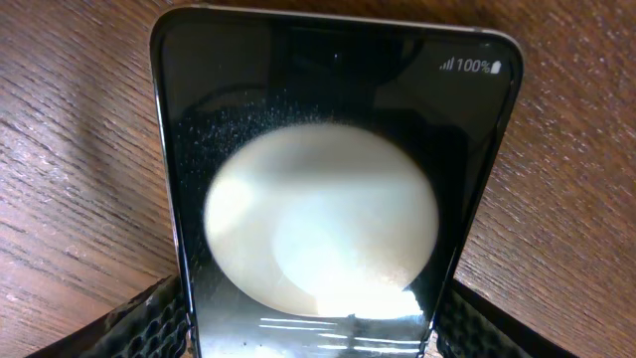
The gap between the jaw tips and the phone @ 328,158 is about 2 inches.
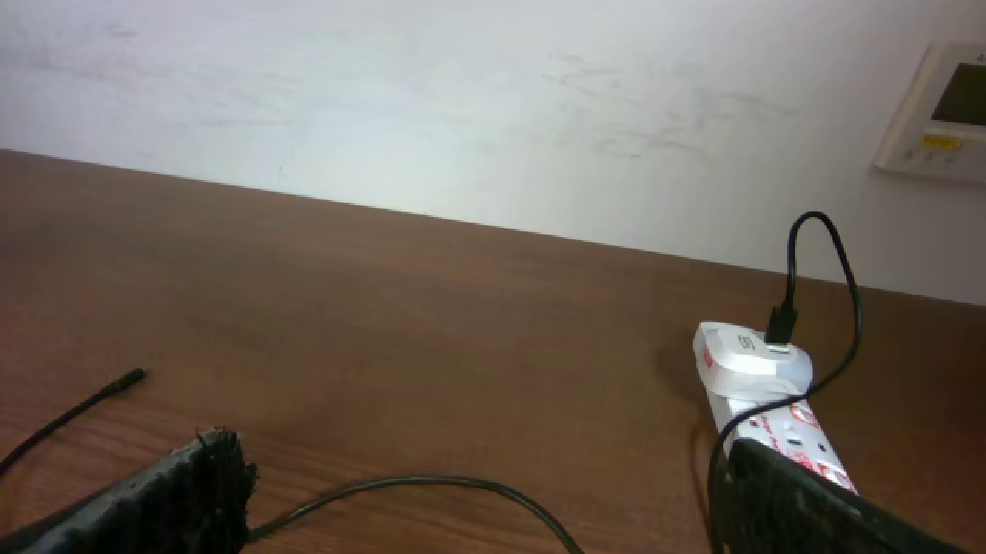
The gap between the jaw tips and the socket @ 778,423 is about 12 inches.
